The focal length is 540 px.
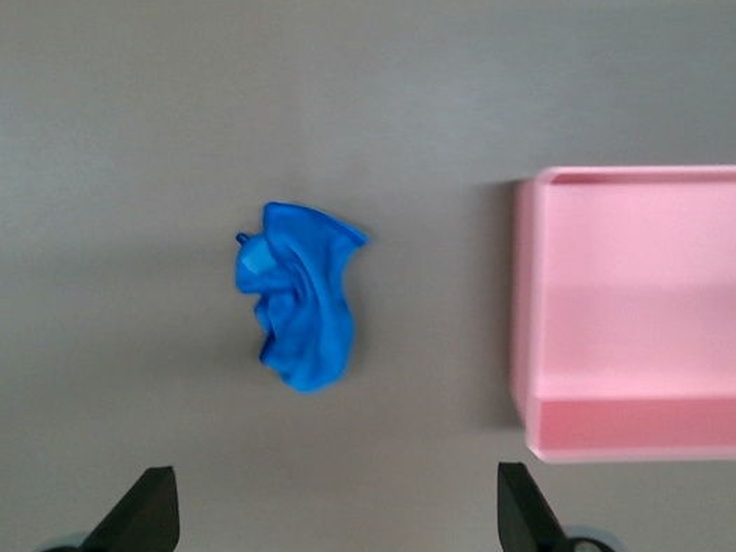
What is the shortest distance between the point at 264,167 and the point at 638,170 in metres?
0.316

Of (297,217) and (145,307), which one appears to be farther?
(145,307)

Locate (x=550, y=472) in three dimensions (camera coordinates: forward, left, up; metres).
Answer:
(0.548, -0.185, -0.201)

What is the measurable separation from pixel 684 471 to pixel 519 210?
1.053ft

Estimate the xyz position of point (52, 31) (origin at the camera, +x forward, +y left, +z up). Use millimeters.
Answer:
(481, 281, 218)

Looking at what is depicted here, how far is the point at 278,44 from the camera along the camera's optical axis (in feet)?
1.570

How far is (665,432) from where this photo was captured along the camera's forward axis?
477 mm

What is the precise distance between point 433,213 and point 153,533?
40.6 cm

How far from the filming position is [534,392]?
461 millimetres

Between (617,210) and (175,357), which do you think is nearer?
(617,210)

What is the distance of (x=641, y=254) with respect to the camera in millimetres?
504

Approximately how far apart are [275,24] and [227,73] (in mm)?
60

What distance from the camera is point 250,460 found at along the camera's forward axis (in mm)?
554

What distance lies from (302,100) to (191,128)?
4.11 inches

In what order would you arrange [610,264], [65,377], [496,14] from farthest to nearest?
[65,377] → [610,264] → [496,14]

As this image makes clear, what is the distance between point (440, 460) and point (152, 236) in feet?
1.179

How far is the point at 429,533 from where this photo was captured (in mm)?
564

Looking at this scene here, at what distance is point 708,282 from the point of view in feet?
1.663

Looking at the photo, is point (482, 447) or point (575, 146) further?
point (482, 447)

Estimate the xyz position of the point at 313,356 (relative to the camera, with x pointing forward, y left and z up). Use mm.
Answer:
(504, 51, -75)

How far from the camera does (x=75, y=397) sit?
0.545m

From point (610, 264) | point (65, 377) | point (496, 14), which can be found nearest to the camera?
point (496, 14)

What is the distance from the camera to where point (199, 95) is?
1.603 ft
